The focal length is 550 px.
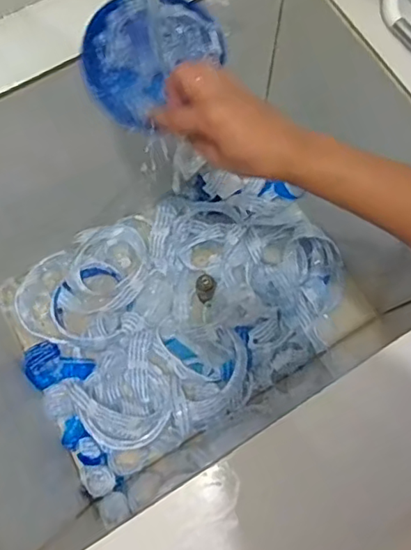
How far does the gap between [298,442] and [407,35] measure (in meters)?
0.413

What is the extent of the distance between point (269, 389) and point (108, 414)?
0.779 feet

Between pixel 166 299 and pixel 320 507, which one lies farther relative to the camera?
pixel 166 299

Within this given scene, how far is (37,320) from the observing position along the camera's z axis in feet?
3.002

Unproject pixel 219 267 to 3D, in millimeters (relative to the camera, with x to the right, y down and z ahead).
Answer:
(24, -16, 902)

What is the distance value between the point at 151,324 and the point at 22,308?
213 mm

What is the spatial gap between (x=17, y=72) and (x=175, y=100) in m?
0.232

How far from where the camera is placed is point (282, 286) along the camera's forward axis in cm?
89.3

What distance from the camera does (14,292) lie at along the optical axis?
91.7 cm

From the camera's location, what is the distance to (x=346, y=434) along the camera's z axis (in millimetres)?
491

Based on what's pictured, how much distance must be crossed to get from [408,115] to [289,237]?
15.10 inches

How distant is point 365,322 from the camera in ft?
2.919

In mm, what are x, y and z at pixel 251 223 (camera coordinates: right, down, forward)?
(78, -90, 909)

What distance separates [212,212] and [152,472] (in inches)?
16.08

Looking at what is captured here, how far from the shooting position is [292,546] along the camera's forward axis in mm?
462

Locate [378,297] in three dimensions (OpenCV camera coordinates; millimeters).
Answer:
(279, 33, 883)

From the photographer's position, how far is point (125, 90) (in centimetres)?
47.4

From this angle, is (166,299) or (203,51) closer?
(203,51)

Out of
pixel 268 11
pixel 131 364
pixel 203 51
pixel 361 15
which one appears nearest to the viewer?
pixel 203 51

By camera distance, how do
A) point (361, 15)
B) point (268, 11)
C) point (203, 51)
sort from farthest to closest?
1. point (268, 11)
2. point (361, 15)
3. point (203, 51)

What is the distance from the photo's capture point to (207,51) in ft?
1.473

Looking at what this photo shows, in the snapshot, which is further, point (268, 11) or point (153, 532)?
point (268, 11)

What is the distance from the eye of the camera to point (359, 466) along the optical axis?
1.589ft
